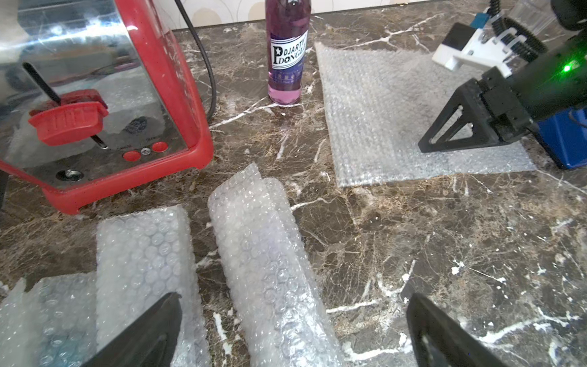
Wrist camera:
Give the depth of the spot at pixel (561,316) relative to the camera.
A. 44 inches B. 21 inches C. 90 inches D. 10 inches
Answer:
D.
Which is further off, the spot at pixel (226,60) or the spot at pixel (37,240)?
A. the spot at pixel (226,60) B. the spot at pixel (37,240)
Answer:
A.
Out of the spot at pixel (275,89) and the spot at pixel (379,356), which one is the farther away?
A. the spot at pixel (275,89) B. the spot at pixel (379,356)
Answer:
A.
For the log: distance between the spot at pixel (37,240) and the spot at pixel (379,356)?
A. 7 inches B. 33 inches C. 15 inches
Answer:
C.
is the spot at pixel (194,66) closer than 8 inches to the camera
A. Yes B. No
Answer:
B.
